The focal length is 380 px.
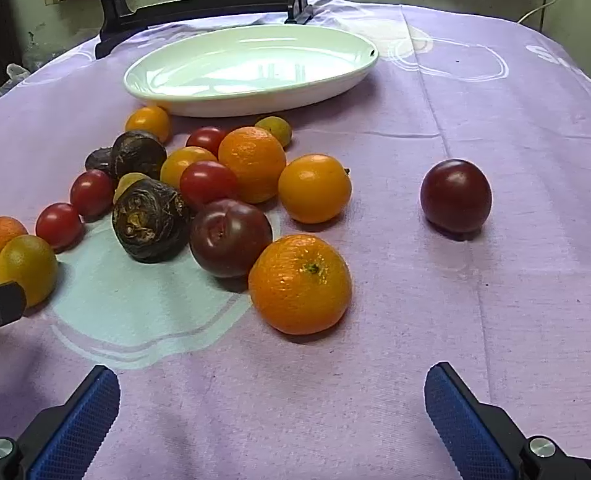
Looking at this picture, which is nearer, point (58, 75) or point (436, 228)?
point (436, 228)

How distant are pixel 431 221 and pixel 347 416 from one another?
119mm

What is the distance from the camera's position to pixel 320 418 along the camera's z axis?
0.135 metres

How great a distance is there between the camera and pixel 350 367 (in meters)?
0.150

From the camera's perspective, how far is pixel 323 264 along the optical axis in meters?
0.153

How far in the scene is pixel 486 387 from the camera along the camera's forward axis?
13.6 cm

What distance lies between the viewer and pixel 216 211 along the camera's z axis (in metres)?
0.172

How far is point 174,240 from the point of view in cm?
19.4

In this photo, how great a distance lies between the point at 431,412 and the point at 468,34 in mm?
544

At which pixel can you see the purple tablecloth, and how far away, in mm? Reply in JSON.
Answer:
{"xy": [544, 57], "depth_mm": 411}

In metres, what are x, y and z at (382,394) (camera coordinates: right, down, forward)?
(0.035, 0.061, 0.140)

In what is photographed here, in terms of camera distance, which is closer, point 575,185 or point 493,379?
point 493,379

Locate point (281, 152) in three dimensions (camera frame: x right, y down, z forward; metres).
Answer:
(-0.008, -0.050, 0.215)

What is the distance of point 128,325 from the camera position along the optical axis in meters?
0.169

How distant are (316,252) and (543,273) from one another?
0.420 ft

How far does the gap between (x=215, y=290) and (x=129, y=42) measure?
60.6cm

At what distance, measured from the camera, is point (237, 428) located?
132 millimetres

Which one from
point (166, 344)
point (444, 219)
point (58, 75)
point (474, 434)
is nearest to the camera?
point (474, 434)
